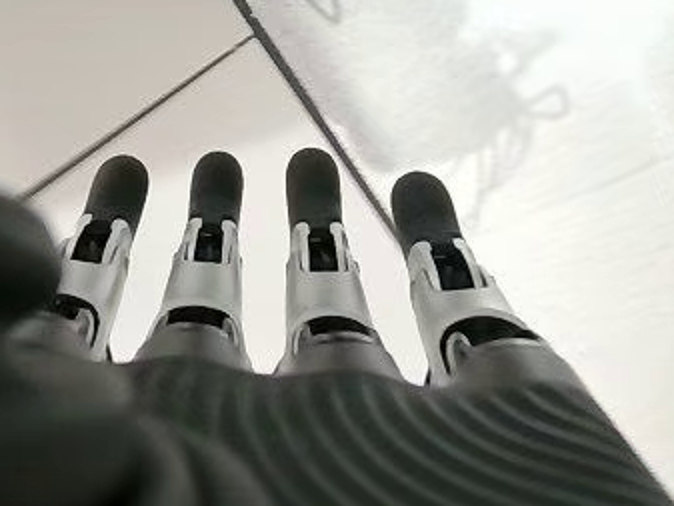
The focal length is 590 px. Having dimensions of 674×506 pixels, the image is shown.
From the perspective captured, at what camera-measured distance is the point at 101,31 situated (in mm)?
310

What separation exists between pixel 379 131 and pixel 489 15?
13.4 cm

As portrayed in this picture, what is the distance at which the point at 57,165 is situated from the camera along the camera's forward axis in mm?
247

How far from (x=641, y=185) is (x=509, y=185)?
10.5 cm

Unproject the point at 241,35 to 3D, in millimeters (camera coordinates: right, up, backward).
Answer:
(-77, 179, -470)

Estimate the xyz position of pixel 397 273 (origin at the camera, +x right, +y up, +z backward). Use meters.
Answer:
(0.051, -0.017, -0.569)

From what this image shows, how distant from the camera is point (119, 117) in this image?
11.70 inches

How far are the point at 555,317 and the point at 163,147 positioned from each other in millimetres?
460

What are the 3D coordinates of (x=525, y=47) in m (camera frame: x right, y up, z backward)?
(0.157, 0.176, -0.533)

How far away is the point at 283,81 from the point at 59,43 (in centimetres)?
25.8

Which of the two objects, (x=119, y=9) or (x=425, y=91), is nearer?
(x=119, y=9)

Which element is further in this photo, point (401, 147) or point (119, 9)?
point (401, 147)

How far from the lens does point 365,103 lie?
56.4cm

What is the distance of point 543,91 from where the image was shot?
21.66 inches

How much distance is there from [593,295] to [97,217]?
59.8 centimetres

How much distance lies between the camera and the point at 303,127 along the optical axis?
51.1 centimetres

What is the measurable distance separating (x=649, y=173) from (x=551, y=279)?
0.126 meters

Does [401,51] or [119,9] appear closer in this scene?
[119,9]

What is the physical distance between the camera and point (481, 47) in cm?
53.5

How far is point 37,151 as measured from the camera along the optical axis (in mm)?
239

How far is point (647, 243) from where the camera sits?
60.8cm
